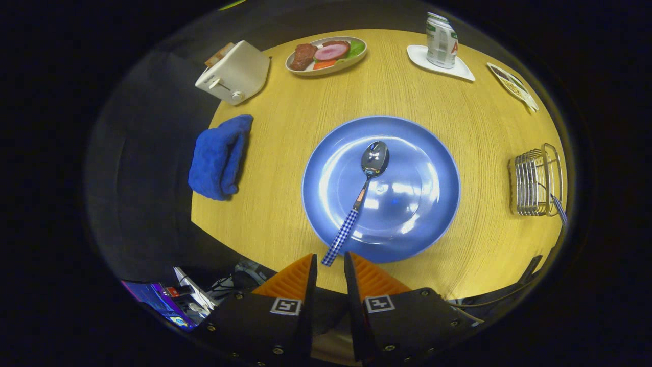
Locate a blue plate with one point. Answer: column 433, row 153
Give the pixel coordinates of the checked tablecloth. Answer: There isn't a checked tablecloth in this view.
